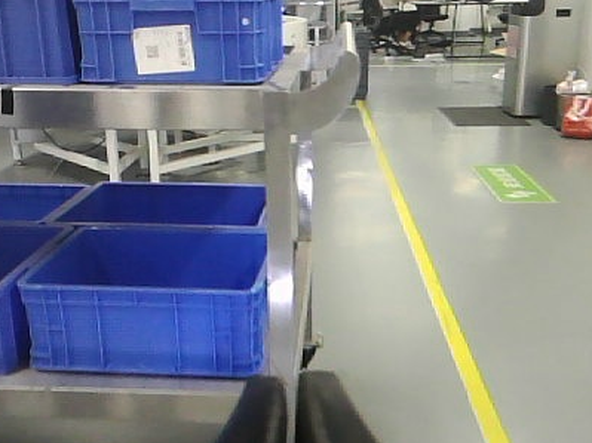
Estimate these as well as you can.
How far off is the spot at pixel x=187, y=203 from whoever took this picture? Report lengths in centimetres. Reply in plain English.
Measured from the camera, the spot at pixel x=187, y=203 is 169.7 centimetres away.

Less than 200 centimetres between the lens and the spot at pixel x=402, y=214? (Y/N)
N

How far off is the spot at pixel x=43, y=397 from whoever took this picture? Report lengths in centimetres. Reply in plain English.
The spot at pixel x=43, y=397 lies at roughly 119.9 centimetres from the camera.

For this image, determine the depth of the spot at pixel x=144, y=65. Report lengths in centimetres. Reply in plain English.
The estimated depth of the spot at pixel x=144, y=65 from the camera is 118.8 centimetres.

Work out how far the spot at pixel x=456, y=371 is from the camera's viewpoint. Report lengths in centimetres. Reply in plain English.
Seen from the camera, the spot at pixel x=456, y=371 lies at a depth of 202.7 centimetres.

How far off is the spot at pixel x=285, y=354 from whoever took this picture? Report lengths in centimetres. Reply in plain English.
Looking through the camera, the spot at pixel x=285, y=354 is about 113.0 centimetres away.

